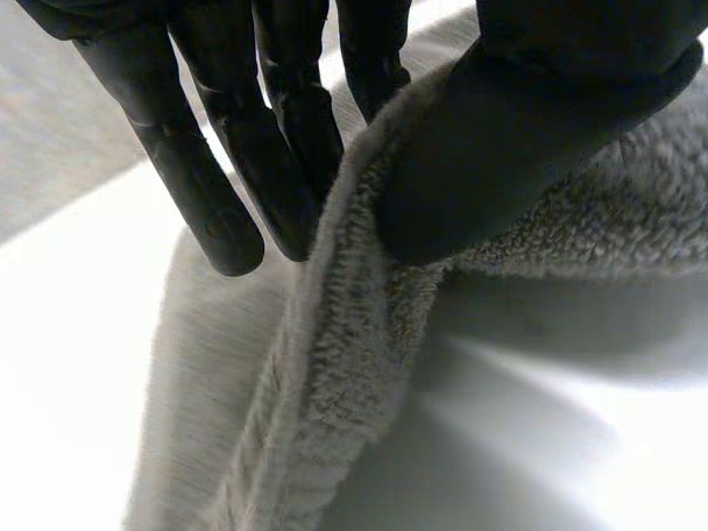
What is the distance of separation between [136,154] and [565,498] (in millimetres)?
683

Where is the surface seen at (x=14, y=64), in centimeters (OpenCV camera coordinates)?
(-42.9, -25.4, 57.6)

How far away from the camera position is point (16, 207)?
0.61 meters

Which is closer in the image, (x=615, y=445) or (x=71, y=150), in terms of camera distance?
(x=615, y=445)

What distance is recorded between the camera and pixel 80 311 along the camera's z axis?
45.7cm

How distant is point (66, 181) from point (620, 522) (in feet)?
2.37

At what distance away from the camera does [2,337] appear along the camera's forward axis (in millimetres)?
460

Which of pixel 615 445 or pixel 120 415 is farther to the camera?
pixel 120 415

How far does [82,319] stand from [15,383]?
75 millimetres

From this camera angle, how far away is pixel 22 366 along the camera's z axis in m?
0.42

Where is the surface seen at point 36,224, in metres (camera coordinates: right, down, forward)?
(-0.439, -0.057, 0.630)

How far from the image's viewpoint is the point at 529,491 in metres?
0.27

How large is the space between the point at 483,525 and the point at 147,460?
23.2cm

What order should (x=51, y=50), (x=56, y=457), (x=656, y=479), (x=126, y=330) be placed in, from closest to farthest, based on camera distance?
1. (x=656, y=479)
2. (x=56, y=457)
3. (x=126, y=330)
4. (x=51, y=50)

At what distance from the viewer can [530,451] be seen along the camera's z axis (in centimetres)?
28.6

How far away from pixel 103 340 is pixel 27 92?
1.277 feet

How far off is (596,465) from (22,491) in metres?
0.39

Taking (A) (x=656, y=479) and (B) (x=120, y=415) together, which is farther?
(B) (x=120, y=415)

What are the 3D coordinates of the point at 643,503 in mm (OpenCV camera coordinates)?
(163, 135, 254)

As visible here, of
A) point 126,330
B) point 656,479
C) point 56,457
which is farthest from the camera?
point 126,330

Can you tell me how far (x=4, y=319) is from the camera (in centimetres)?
48.0

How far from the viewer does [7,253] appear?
58.9 centimetres

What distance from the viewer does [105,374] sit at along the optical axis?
1.288 ft
